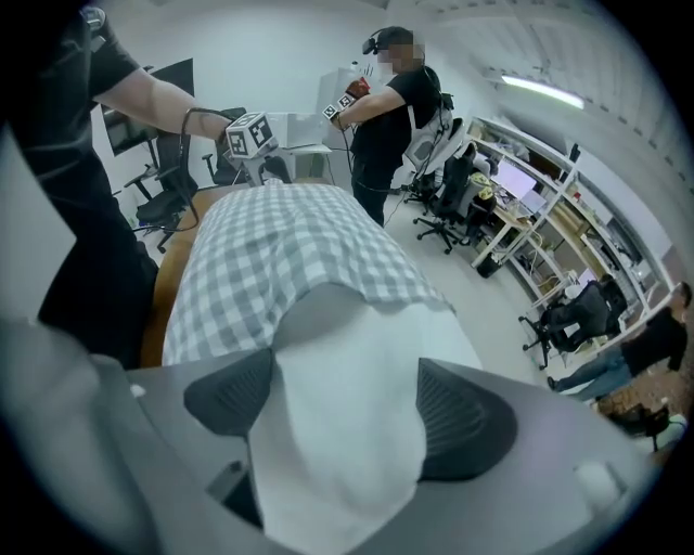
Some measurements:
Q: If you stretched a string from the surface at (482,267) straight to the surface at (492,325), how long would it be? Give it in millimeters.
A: The distance is about 807 mm.
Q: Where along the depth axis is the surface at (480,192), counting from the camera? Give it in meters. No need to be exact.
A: It's roughly 1.47 m from the lens.
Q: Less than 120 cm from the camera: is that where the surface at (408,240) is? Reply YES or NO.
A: NO
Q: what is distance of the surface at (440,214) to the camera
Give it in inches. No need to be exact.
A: 71 in.
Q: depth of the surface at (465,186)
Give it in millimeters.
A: 1497 mm, roughly.
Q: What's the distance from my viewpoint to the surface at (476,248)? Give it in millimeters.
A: Roughly 2160 mm from the viewpoint.
